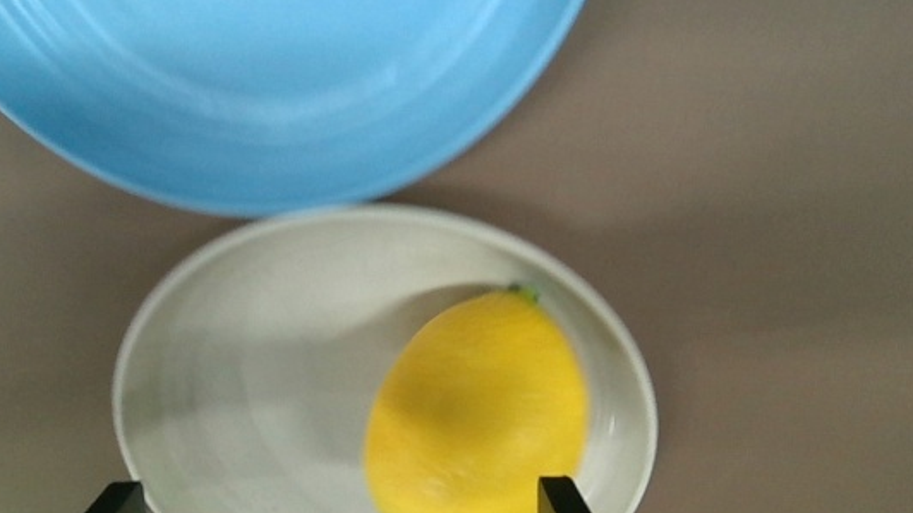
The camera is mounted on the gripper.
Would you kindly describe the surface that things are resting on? Things are resting on a plain, smooth-looking brownish-grey surface.
Approach-axis distance from fingertips to the beige plate located at (247, 417), please. I need it in cm. 9.1
Should you shift left or right to be lined up with the beige plate located at (247, 417)? left
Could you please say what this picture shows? The slightly blurry picture looks down on a yellow, lemon-like fruit in an off-white dish, with part of a blue dish beside it and two dark gripper tips at the bottom edge.
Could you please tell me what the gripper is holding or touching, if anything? The gripper's dark fingertips are at the bottom edge by the pale dish and the yellow fruit, but it isn't clear whether they are touching either one.
